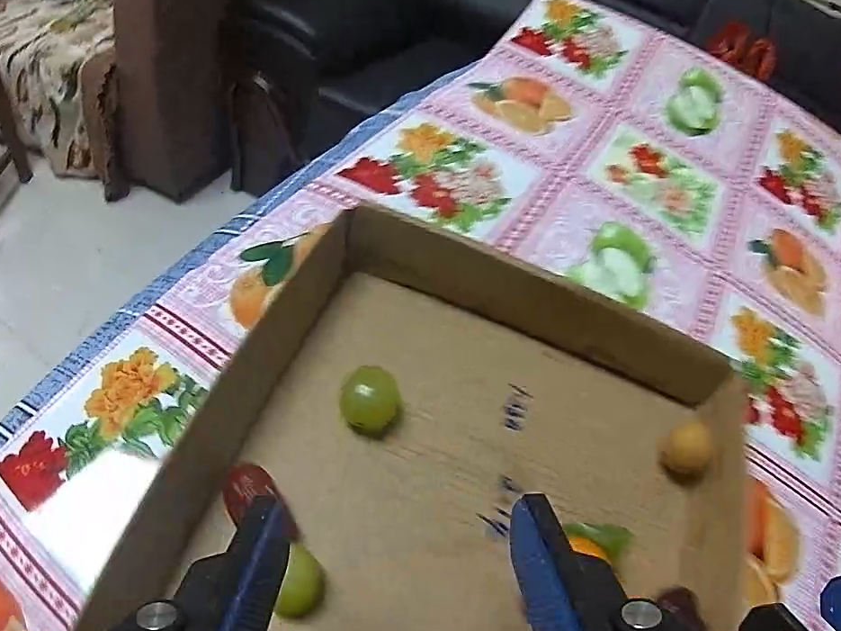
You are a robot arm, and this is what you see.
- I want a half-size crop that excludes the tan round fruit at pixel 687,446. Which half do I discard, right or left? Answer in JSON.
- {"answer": "right"}
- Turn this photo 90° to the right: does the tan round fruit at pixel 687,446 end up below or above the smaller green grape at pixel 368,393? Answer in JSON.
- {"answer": "below"}
